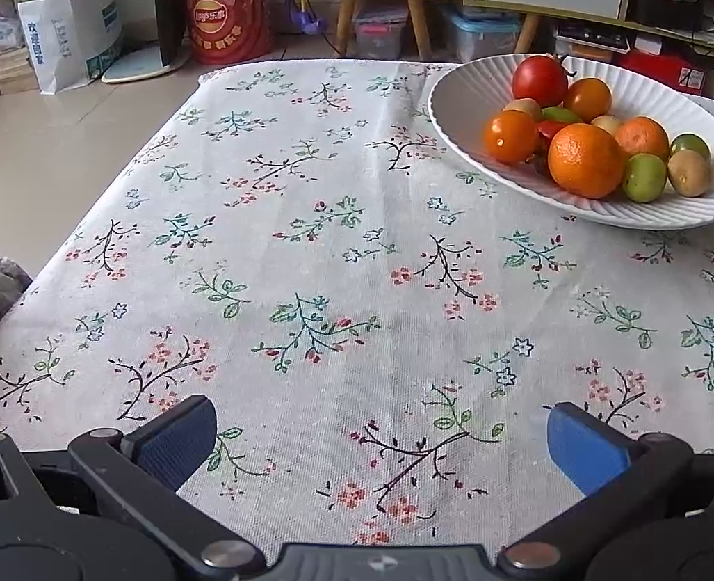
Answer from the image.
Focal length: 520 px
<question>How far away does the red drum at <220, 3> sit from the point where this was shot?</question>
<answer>~1165 millimetres</answer>
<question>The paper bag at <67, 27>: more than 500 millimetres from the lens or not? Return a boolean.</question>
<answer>true</answer>
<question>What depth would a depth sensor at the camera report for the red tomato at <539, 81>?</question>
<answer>~311 millimetres</answer>
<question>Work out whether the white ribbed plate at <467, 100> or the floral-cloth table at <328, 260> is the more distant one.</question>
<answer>the white ribbed plate</answer>
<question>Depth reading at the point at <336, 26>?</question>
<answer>~1205 millimetres</answer>
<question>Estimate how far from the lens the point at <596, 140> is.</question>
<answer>~242 millimetres</answer>
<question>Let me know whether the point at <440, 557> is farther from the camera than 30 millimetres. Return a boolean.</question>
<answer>true</answer>
